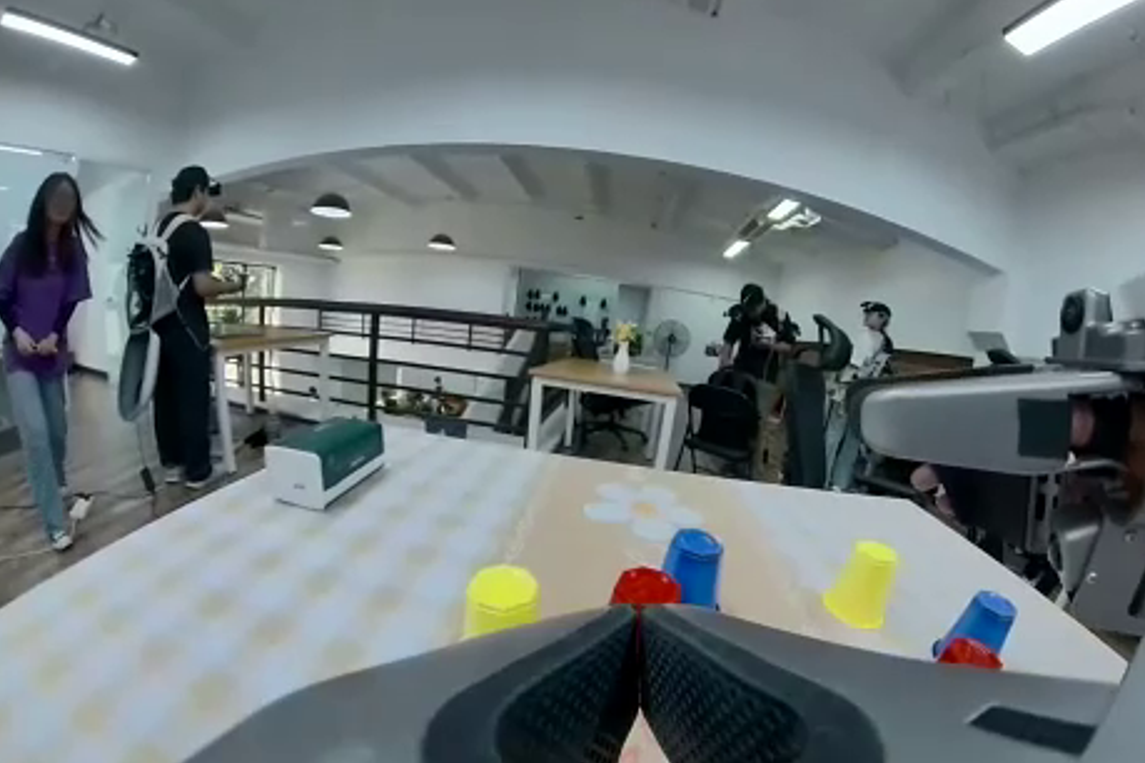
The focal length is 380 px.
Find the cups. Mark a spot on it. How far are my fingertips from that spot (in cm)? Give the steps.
Where the fingertips would meet: at (657, 597), depth ~ 11.0 cm
Cups: at (647, 587), depth ~ 26.0 cm
Forward = object depth - fingertip depth = 26.0 - 11.0 = 15.0 cm
Right of the fingertips ~ 0.4 cm
Down from the fingertips ~ 6.5 cm
Straight-line distance = sqrt(forward**2 + right**2 + down**2) = sqrt(15.0**2 + 0.4**2 + 6.5**2) = 16.4 cm
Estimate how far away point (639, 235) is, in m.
4.289
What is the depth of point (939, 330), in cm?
297.1
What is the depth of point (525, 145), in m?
2.006
